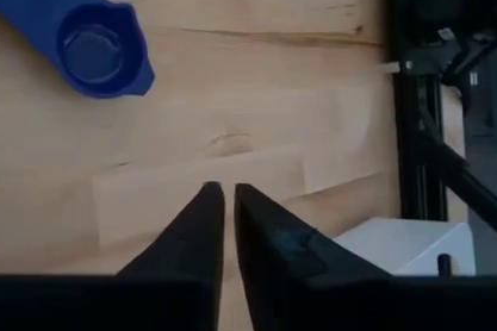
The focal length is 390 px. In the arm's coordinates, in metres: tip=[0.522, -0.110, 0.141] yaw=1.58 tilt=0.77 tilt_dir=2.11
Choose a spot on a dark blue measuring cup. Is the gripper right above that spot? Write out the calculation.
Dark blue measuring cup: at (80, 29)
Spot straight below the gripper: (56, 172)
Gap right in the picture ≈ 0.007 m
Gap up in the picture ≈ 0.079 m
Picture right, in the arm's axes = (cos(yaw), sin(yaw)) = (cos(1.58), sin(1.58)) = (-0.009, 1.000)
Picture up, in the arm's axes = (-sin(yaw), cos(yaw)) = (-1.000, -0.009)
Move = gap right × picture right + gap up × picture up = 0.007 × (-0.009, 1.000) + 0.079 × (-1.000, -0.009) = (-0.079, 0.006) m
Target = tip + move = (0.522, -0.110) + (-0.079, 0.006) = (0.443, -0.104) m
Distance to move = √((-0.079)² + 0.006²) = 0.079 m
Lined up (within 0.02 m)? 0.079 ≥ 0.02, so no
